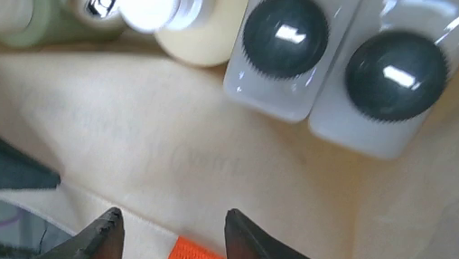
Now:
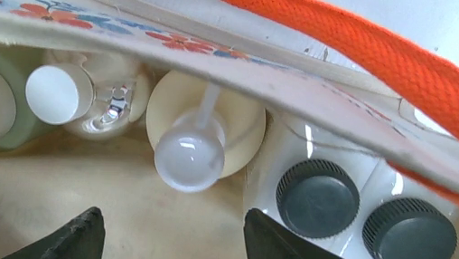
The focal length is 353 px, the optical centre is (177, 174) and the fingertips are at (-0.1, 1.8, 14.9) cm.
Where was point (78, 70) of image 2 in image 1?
out of view
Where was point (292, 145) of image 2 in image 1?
out of view
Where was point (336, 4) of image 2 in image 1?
out of view
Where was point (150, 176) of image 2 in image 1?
[152, 62]
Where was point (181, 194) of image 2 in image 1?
[183, 76]
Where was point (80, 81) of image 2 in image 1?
out of view
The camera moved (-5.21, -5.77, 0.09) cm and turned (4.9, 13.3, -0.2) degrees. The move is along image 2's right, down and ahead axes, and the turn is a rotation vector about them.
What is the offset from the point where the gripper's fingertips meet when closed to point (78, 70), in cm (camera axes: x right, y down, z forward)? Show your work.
Match in image 1: out of view, so can't triangulate
Depth by eye ≈ 17.9 cm
Right of the camera = (x - centre x) × depth / focal length = (78 - 177) × 17.9 / 353 = -5.0 cm
Down from the camera = (y - centre y) × depth / focal length = (70 - 174) × 17.9 / 353 = -5.3 cm
Offset = (right, down, depth) - fingertips = (-5.0, -5.3, 17.9) - (-0.1, 1.8, 14.9) = (-4.9, -7.1, 3.0) cm
Would closing now pinch that exact spot? no
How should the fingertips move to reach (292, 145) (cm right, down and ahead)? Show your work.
Match in image 1: out of view, so can't triangulate
Depth by eye ≈ 16.7 cm
Right of the camera = (x - centre x) × depth / focal length = (292 - 177) × 16.7 / 353 = 5.4 cm
Down from the camera = (y - centre y) × depth / focal length = (145 - 174) × 16.7 / 353 = -1.4 cm
Offset = (right, down, depth) - fingertips = (5.4, -1.4, 16.7) - (-0.1, 1.8, 14.9) = (5.5, -3.2, 1.8) cm
Would closing now pinch that exact spot? no
